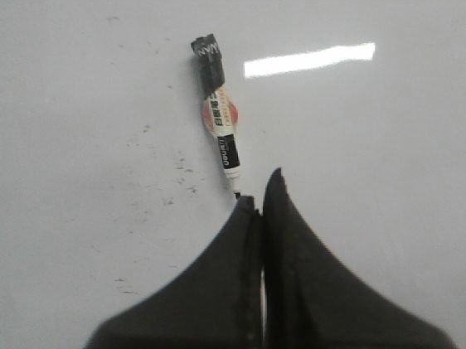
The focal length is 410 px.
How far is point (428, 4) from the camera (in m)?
0.360
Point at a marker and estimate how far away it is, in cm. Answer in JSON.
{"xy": [220, 113], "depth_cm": 32.8}
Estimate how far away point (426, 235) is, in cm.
38.5
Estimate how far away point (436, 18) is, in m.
0.362
